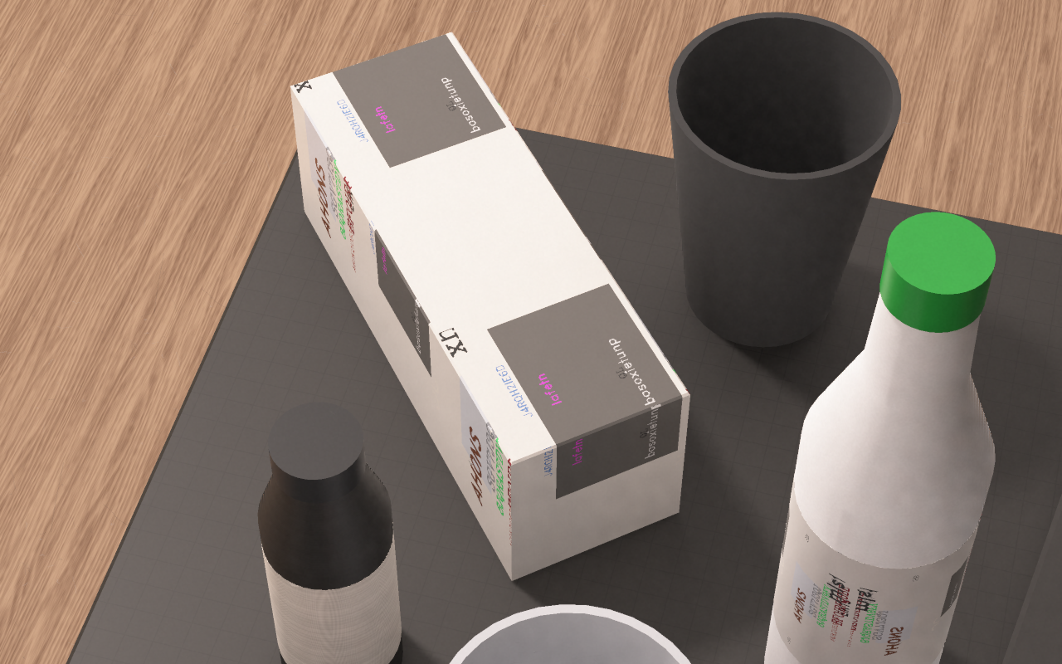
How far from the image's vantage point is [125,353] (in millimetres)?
1750

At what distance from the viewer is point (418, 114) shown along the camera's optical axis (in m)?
0.877

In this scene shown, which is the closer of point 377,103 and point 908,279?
point 908,279

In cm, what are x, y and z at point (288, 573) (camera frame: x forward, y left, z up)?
(73.8, 7.9, -7.8)

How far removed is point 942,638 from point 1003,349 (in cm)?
17.9

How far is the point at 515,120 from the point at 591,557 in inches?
43.11

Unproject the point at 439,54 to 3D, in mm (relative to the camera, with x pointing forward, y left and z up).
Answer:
(897, 36, 110)

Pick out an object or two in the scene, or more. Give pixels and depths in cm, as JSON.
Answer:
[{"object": "bottle", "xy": [892, 466], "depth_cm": 67.4}]

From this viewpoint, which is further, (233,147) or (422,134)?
(233,147)

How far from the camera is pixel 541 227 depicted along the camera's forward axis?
84.1 cm

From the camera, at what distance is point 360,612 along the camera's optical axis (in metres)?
0.757

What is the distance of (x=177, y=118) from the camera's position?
6.249 feet

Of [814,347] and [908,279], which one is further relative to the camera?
[814,347]

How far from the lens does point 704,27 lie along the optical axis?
6.475 ft

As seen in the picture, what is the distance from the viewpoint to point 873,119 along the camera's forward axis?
855 mm

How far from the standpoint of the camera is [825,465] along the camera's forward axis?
27.16 inches

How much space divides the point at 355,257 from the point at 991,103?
1141 mm

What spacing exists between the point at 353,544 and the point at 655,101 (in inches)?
48.39
